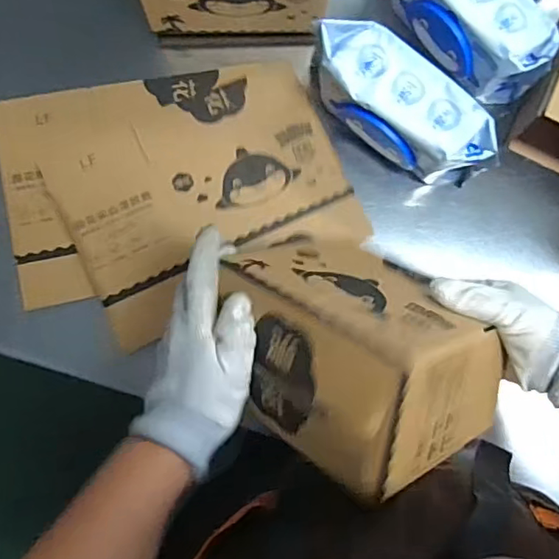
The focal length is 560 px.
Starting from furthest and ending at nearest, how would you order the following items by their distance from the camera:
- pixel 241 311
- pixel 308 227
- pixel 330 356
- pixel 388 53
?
pixel 308 227
pixel 388 53
pixel 241 311
pixel 330 356

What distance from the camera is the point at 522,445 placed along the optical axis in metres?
0.72

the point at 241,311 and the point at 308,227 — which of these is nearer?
the point at 241,311

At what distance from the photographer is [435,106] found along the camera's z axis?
0.50 meters

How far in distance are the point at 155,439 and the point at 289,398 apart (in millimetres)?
96

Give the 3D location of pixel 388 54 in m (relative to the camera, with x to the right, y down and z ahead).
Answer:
(0.104, -0.216, 0.512)

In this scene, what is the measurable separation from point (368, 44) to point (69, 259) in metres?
0.36

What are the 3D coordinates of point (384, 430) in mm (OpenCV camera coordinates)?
(66, 93, 344)

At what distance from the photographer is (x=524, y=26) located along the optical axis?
1.682ft

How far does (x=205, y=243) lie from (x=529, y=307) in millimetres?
256

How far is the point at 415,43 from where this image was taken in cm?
60.5

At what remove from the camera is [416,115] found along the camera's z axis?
0.51 metres

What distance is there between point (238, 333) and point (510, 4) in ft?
1.36

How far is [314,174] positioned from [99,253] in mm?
229

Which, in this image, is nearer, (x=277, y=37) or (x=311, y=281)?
(x=311, y=281)

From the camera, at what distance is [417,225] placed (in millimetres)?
605

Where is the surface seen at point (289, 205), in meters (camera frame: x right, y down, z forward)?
(0.012, -0.078, 0.588)

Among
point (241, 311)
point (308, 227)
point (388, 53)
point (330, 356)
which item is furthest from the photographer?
point (308, 227)

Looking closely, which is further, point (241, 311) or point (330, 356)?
point (241, 311)

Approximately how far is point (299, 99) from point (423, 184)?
0.544 feet

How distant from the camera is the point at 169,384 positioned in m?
0.41

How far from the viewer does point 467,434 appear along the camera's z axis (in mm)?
433

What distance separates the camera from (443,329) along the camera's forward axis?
0.39 meters
